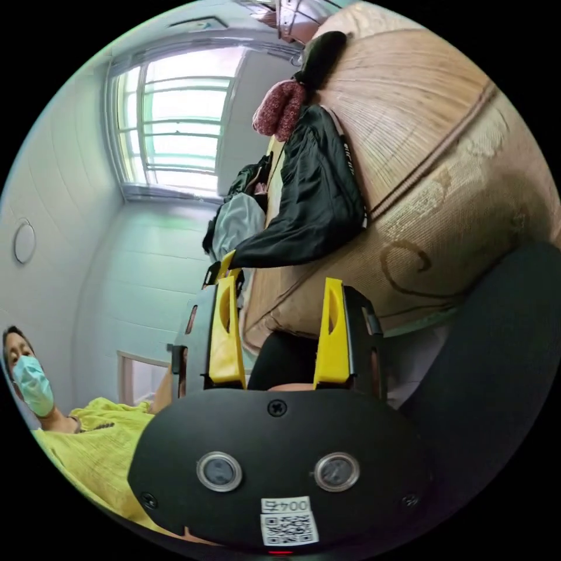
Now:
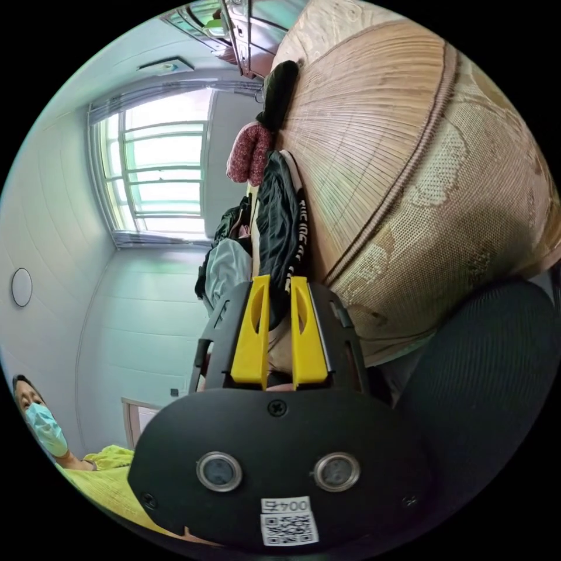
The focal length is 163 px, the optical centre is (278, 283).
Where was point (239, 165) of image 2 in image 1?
[268, 117]
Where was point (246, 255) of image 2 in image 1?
[261, 212]
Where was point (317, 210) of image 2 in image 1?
[361, 153]
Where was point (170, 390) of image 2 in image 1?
[166, 345]
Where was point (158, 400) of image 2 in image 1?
[154, 355]
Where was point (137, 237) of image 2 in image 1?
[146, 190]
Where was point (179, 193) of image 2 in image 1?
[194, 147]
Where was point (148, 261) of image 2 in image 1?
[156, 215]
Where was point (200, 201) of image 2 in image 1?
[216, 157]
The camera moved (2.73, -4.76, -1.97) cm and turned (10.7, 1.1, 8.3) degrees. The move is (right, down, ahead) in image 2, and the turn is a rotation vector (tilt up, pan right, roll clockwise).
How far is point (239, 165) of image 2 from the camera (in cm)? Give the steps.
Match in image 1: (268, 117)
Lens distortion: too large to triangulate
Depth by eye: about 56.5 cm
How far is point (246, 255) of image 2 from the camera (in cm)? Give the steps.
Match in image 1: (261, 212)
Lens distortion: small
Corrected for the turn = (261, 212) rotated by (-10.7, -1.1, -8.3) degrees = (252, 249)
Disparity in x = 252 - 246 = 6 px, too small to triangulate
Depth by eye: about 87.4 cm
